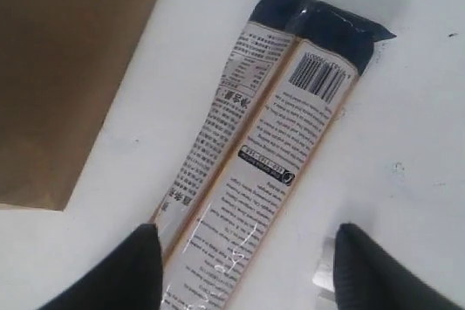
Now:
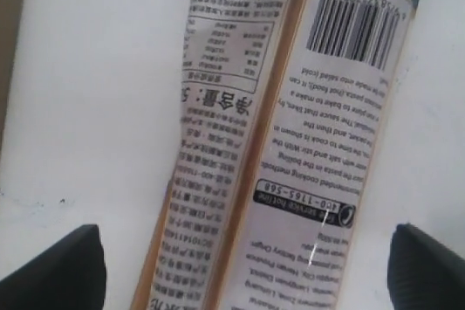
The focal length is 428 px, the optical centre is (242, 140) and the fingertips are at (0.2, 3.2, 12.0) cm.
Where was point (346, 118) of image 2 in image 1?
[299, 123]
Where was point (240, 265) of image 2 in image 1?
[221, 188]
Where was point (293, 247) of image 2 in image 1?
[252, 185]
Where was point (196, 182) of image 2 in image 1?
[209, 135]
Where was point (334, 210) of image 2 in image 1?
[280, 172]
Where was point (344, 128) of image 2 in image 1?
[297, 128]
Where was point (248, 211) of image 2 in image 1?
[233, 159]
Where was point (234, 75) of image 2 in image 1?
[244, 86]
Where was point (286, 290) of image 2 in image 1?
[242, 207]
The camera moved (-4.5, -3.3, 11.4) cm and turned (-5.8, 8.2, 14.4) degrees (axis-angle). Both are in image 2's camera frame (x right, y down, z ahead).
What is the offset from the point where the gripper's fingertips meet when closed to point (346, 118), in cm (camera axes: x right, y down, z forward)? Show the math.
Match in image 1: (299, 123)
Lens distortion: small
Corrected for the turn = (299, 123) rotated by (5.8, -8.2, -14.4) degrees = (227, 74)
Shift in x = 227 - 346 = -119 px
Pixels from centre = 227 - 242 = -15 px
Depth = (focal length · move right - pixels from centre · move ahead) / shift = (428 · (-4.5) - (-15) · 11.4) / (-119) = (-1926 - (-171)) / (-119) = -1755 / (-119) = 14.7 cm
Right of the camera = (x - centre x) · depth / focal length = (346 - 242) · 14.7 / 428 = 3.6 cm
Down from the camera = (y - centre y) · depth / focal length = (118 - 140) · 14.7 / 428 = -0.8 cm
Offset = (right, down, depth) - fingertips = (3.6, -0.8, 14.7) - (0.2, 3.2, 12.0) = (3.4, -4.0, 2.7) cm
Is that point where the fingertips would close? no
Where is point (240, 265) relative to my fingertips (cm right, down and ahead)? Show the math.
Match in image 1: (221, 188)
Lens distortion: small
Corrected for the turn = (221, 188) rotated by (5.8, -8.2, -14.4) degrees = (167, 157)
Shift in y = 157 - 265 = -108 px
Pixels from centre = 157 - 140 = 17 px
Depth = (focal length · move down - pixels from centre · move ahead) / shift = (428 · (-3.3) - 17 · 11.4) / (-108) = (-1412.4 - 193.8) / (-108) = -1606.2 / (-108) = 14.9 cm
Right of the camera = (x - centre x) · depth / focal length = (240 - 242) · 14.9 / 428 = -0.1 cm
Down from the camera = (y - centre y) · depth / focal length = (265 - 140) · 14.9 / 428 = 4.4 cm
Offset = (right, down, depth) - fingertips = (-0.1, 4.4, 14.9) - (0.2, 3.2, 12.0) = (-0.3, 1.2, 2.9) cm
Is that point where the fingertips would close? no
